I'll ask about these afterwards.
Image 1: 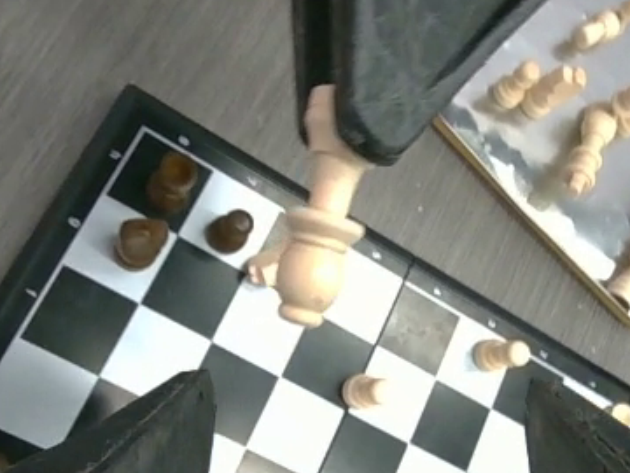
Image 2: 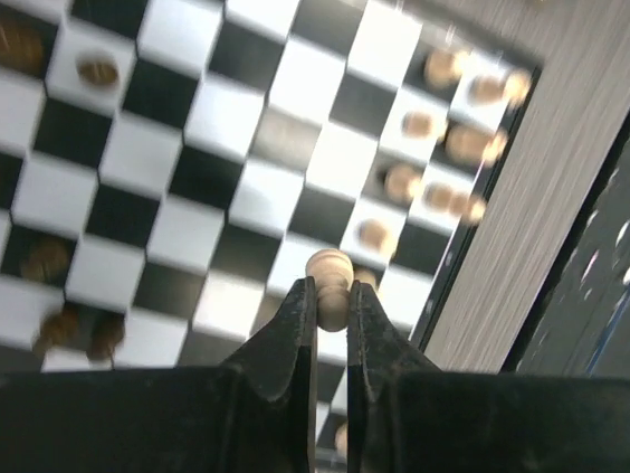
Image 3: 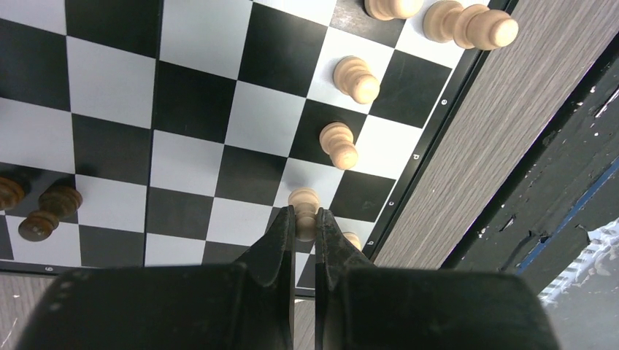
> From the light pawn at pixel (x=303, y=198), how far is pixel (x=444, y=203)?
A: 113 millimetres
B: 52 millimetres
A: 113 millimetres
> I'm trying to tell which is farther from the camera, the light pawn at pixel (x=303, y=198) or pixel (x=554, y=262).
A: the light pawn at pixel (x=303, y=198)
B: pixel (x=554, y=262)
B: pixel (x=554, y=262)
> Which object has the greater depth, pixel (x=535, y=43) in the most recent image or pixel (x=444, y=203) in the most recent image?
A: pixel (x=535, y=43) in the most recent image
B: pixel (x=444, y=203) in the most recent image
B: pixel (x=444, y=203) in the most recent image
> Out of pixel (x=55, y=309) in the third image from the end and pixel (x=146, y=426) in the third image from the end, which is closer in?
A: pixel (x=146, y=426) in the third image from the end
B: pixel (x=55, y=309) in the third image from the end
A: pixel (x=146, y=426) in the third image from the end
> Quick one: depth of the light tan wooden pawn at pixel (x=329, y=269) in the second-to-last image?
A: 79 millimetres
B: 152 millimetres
B: 152 millimetres
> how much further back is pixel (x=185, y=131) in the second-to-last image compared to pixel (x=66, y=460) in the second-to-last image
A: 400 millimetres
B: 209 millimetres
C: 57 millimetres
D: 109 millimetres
B: 209 millimetres
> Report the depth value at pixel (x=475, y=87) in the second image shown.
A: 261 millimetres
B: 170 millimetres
A: 261 millimetres
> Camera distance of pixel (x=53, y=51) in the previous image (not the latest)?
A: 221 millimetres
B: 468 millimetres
A: 221 millimetres
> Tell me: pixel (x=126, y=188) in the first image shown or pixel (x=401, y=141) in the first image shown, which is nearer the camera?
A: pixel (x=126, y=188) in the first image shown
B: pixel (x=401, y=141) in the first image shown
B: pixel (x=401, y=141) in the first image shown
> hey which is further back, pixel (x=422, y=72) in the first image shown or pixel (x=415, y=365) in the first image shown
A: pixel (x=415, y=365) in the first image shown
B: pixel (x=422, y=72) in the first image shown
A: pixel (x=415, y=365) in the first image shown
